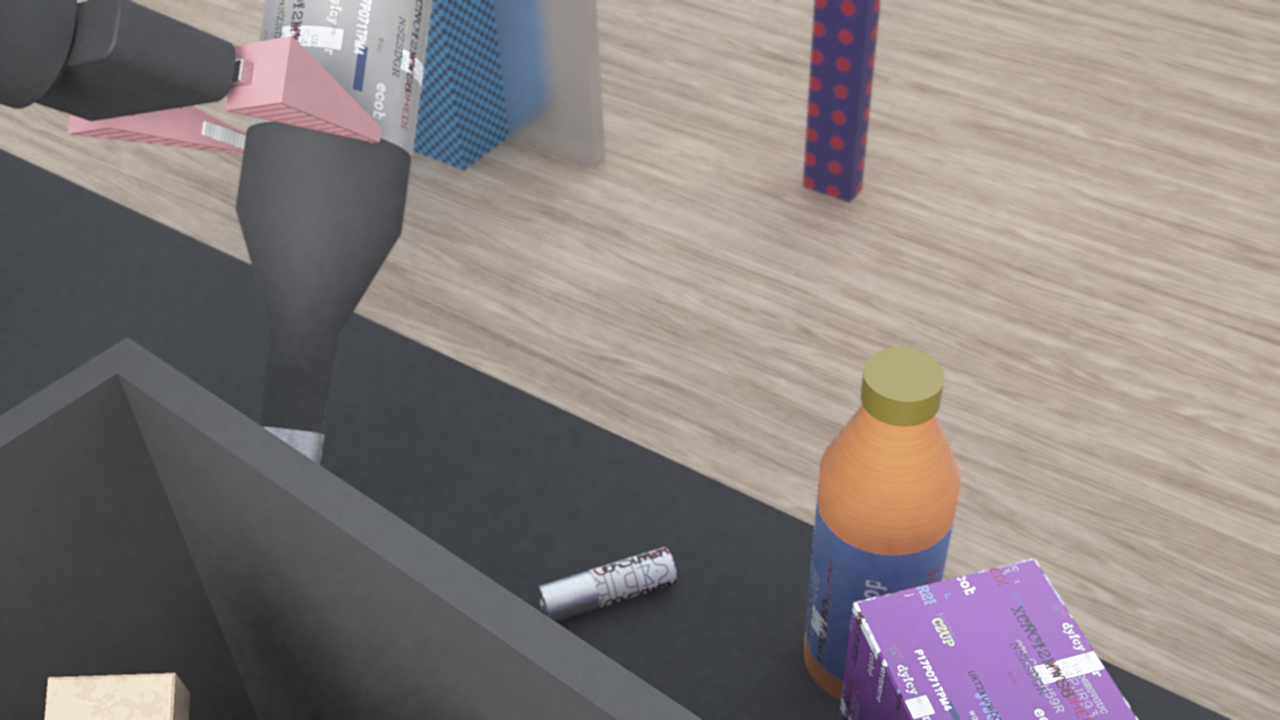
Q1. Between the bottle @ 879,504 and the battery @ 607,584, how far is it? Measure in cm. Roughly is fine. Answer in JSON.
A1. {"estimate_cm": 17}

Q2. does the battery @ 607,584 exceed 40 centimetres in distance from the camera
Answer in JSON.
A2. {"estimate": true}

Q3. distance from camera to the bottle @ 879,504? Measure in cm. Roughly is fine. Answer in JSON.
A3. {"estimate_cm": 50}

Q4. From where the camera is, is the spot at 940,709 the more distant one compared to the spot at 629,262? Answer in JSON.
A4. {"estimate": false}

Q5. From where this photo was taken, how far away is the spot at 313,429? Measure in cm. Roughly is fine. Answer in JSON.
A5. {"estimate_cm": 59}

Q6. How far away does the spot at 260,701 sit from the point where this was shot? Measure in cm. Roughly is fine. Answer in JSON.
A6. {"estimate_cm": 55}

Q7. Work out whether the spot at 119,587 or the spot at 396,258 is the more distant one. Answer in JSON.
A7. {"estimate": "spot at 396,258"}

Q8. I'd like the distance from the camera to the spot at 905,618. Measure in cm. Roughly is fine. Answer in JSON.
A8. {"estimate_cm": 42}

